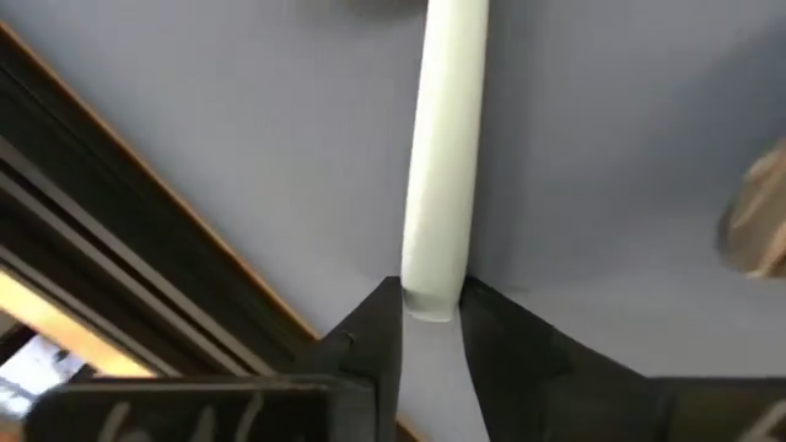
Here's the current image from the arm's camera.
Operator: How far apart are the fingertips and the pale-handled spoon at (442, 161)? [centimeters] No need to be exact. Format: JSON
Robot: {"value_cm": 5}
